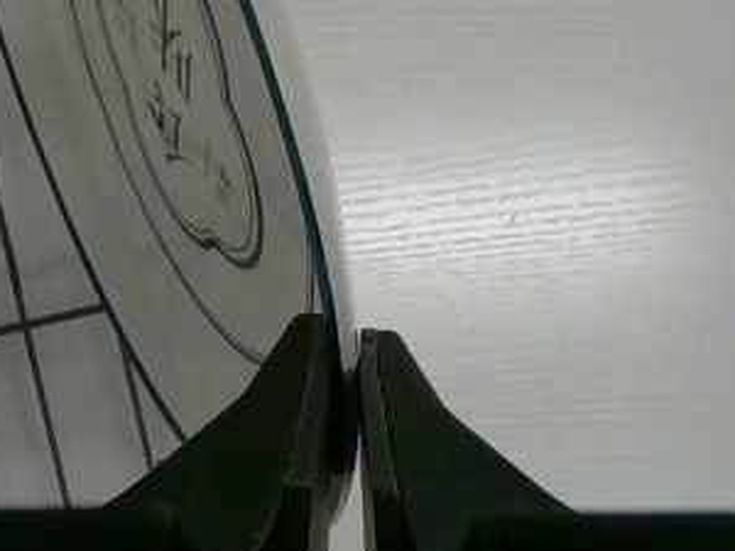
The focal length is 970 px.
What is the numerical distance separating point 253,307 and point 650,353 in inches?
10.10

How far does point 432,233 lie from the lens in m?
0.371

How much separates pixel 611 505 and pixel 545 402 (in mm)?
50

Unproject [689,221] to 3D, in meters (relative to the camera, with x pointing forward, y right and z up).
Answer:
(0.387, 0.129, 0.022)

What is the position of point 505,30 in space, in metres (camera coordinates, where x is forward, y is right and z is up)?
(0.369, 0.054, 0.095)

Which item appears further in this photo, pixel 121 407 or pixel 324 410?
pixel 121 407

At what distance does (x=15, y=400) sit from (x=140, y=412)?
4.5 cm

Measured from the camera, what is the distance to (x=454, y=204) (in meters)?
0.371

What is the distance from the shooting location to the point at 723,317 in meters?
0.392

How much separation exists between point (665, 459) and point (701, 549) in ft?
1.243

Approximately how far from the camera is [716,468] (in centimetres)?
39.5

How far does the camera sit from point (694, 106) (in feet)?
1.258

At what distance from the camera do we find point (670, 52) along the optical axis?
0.380 metres

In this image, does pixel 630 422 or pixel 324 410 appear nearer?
pixel 324 410

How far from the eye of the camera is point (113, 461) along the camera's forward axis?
0.359 m

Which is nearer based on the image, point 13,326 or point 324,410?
point 324,410

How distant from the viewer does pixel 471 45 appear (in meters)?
0.368

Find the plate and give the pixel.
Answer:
[131,50]
